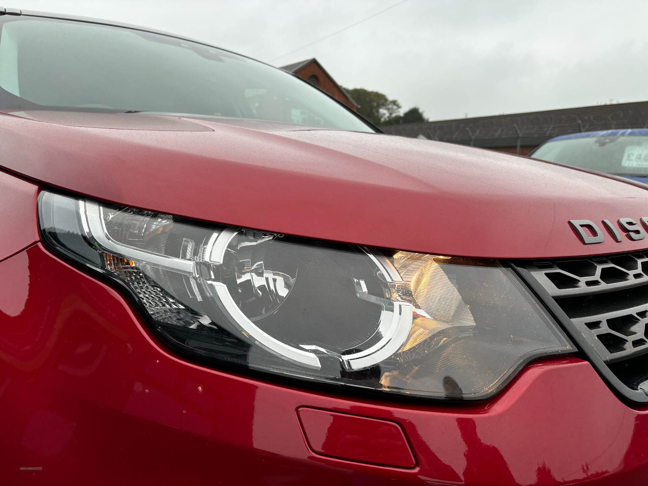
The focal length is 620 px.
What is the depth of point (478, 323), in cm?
67.3
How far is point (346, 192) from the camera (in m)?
0.674
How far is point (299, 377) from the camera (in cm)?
66.8
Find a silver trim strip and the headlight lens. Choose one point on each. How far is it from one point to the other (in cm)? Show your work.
Silver trim strip: pixel (123, 249), depth ≈ 67.5 cm
Headlight lens: pixel (311, 300), depth ≈ 67.2 cm
Difference across the image ≈ 21.2 cm
Depth difference = 67.5 − 67.2 = 0.3 cm
Distance = √(difference across the image² + depth difference²) = √(21.2² + 0.3²) = 21.2 cm
